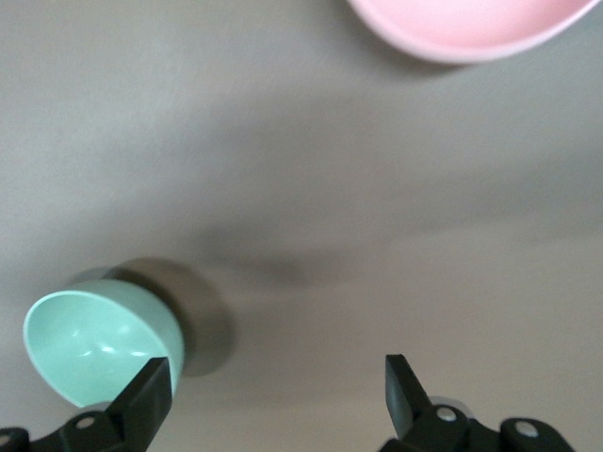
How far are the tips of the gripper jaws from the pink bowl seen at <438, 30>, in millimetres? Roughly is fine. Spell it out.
One hundred ninety millimetres.
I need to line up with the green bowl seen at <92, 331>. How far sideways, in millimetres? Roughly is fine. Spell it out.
Left by one hundred ninety-seven millimetres.
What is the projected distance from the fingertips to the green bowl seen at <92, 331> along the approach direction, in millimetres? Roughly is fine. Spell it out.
One hundred ninety-one millimetres.
